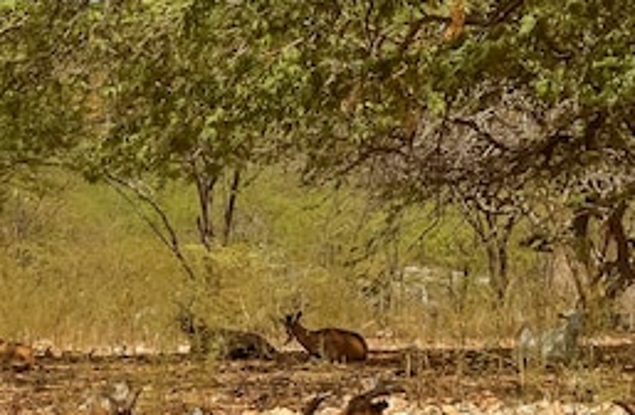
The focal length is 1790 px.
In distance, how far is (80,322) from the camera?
22364 mm

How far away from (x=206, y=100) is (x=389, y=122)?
177cm

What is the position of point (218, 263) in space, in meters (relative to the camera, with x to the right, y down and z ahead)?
(-1.22, 0.69, 22.21)

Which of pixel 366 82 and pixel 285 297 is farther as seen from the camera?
pixel 285 297

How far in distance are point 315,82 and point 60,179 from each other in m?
24.9

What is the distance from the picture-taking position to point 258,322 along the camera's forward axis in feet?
74.3

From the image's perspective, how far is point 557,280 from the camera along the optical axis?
25325 mm

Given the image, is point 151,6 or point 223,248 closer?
point 151,6

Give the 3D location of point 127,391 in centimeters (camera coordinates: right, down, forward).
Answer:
(-117, 113, 1094)

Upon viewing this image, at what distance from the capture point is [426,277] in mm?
23631

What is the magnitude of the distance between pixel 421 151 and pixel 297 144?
2.19 meters

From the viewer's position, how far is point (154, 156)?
15935mm

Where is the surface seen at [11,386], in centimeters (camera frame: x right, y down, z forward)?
(-279, 163, 1627)

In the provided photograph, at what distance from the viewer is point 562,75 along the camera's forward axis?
13287mm

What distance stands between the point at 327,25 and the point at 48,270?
13859 mm

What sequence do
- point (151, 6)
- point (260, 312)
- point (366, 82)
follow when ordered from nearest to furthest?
point (366, 82), point (151, 6), point (260, 312)

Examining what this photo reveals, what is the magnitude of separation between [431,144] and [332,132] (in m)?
2.51

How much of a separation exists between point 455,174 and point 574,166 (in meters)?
1.38

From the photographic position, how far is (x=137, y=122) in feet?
49.7

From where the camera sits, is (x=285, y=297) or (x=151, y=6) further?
(x=285, y=297)

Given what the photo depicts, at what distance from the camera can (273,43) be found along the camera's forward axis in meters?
12.8

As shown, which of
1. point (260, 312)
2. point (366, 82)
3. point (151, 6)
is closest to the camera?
point (366, 82)

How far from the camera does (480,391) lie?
1494cm
